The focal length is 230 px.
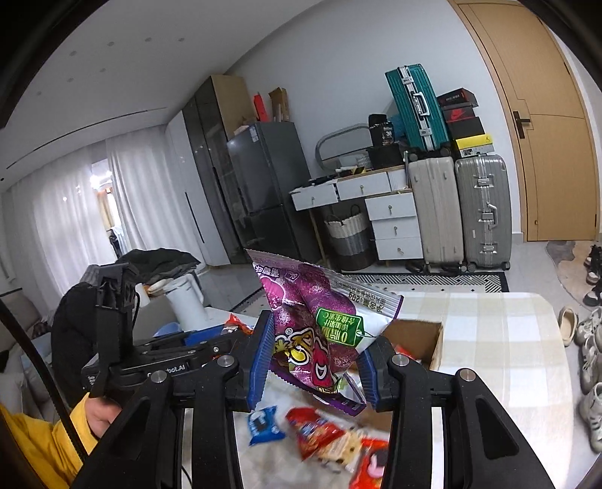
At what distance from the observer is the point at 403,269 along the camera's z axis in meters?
2.000

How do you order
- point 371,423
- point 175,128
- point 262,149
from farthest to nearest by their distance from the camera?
point 175,128, point 262,149, point 371,423

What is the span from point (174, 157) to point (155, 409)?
14.627 ft

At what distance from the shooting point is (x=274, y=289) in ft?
0.434

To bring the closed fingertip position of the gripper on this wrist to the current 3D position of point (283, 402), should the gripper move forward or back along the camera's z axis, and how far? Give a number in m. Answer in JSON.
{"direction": "forward", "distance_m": 0.285}

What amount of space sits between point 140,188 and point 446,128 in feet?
13.919

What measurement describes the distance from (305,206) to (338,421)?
207.8cm

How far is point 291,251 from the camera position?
2.572m

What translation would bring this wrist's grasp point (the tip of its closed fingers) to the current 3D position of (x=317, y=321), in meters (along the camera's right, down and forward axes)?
(0.001, -0.007, -0.018)

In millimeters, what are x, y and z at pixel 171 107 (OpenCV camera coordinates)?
(-2282, -2496, 2569)

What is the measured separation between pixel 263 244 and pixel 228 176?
3.413 ft

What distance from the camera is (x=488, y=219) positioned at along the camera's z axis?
1.414 metres

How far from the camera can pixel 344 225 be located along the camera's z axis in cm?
212.3

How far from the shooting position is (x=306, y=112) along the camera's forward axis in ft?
7.863

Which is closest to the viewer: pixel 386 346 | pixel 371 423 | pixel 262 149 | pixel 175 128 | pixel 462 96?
pixel 386 346

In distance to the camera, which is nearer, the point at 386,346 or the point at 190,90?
the point at 386,346

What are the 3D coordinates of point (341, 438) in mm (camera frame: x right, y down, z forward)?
(47, 284, 291)

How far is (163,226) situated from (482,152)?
4.366 metres

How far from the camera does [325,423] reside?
1.071ft

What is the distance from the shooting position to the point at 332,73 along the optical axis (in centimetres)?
198.9

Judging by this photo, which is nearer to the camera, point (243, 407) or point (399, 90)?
point (243, 407)

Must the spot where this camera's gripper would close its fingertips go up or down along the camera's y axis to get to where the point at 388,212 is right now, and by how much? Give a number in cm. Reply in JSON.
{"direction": "up", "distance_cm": 45.6}

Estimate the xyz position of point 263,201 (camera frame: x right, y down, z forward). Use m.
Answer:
(-0.562, -0.688, 2.538)

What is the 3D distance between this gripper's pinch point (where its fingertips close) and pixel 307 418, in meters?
0.322

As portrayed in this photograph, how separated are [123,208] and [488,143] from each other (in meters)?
4.665

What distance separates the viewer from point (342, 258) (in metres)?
2.306

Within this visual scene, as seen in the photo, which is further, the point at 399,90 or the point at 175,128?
the point at 175,128
